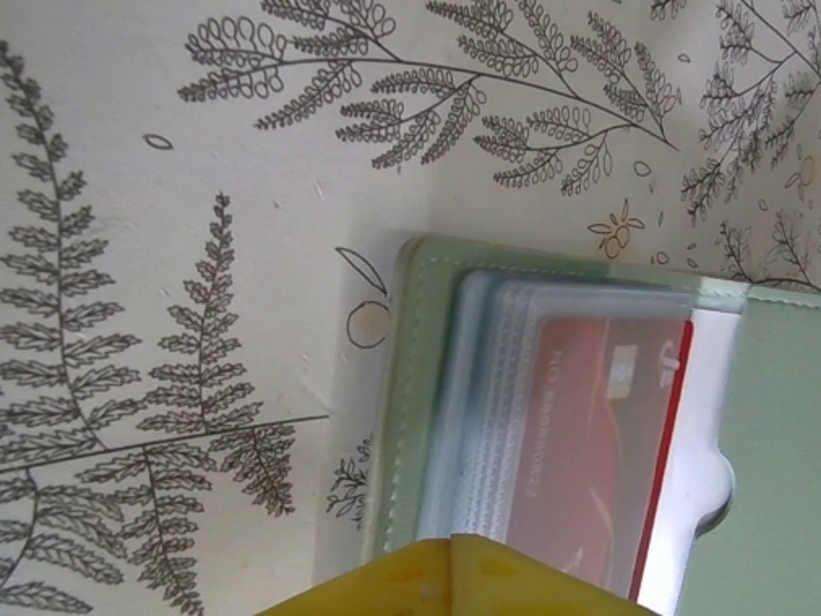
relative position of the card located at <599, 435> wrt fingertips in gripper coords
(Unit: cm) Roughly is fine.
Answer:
3 cm right, 0 cm up, 3 cm forward.
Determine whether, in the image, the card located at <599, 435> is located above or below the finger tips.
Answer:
Above.
